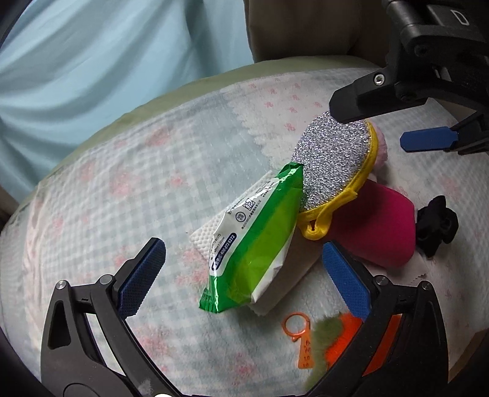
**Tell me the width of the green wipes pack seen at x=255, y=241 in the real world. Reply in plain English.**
The real-world width of the green wipes pack seen at x=255, y=241 is close to 4.5cm.

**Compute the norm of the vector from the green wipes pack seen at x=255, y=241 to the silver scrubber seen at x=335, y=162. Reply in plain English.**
Between the green wipes pack seen at x=255, y=241 and the silver scrubber seen at x=335, y=162, the distance is 7.2cm.

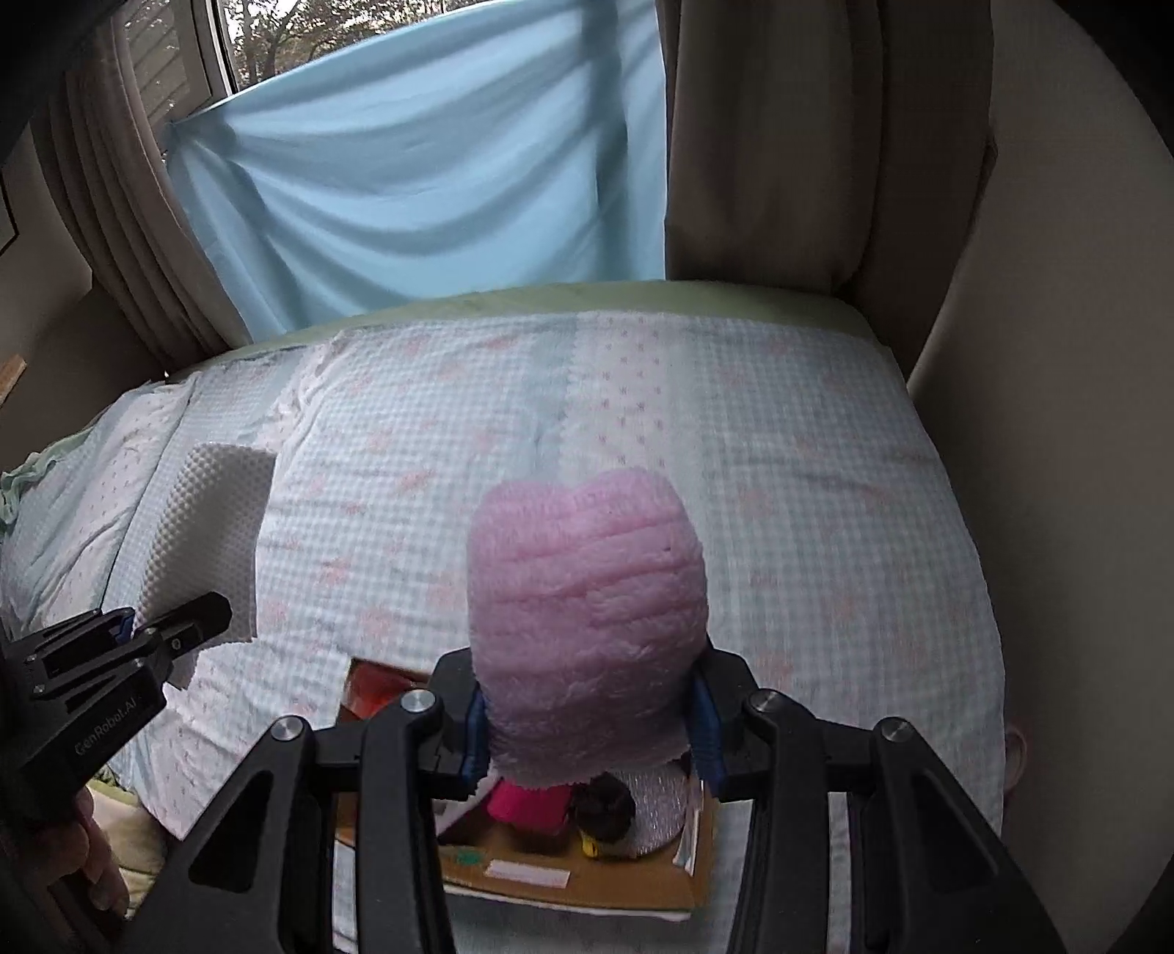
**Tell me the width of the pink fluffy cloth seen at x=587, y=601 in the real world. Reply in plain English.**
The real-world width of the pink fluffy cloth seen at x=587, y=601 is close to 5.1cm.

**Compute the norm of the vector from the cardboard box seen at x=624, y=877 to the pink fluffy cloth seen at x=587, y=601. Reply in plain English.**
Between the cardboard box seen at x=624, y=877 and the pink fluffy cloth seen at x=587, y=601, the distance is 33.5cm.

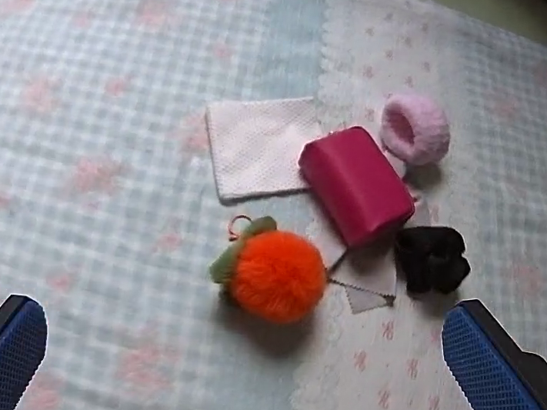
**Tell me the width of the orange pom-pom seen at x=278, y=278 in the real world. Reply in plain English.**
The real-world width of the orange pom-pom seen at x=278, y=278 is close to 7.9cm.

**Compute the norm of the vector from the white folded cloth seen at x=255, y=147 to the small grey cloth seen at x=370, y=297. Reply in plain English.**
Between the white folded cloth seen at x=255, y=147 and the small grey cloth seen at x=370, y=297, the distance is 17.1cm.

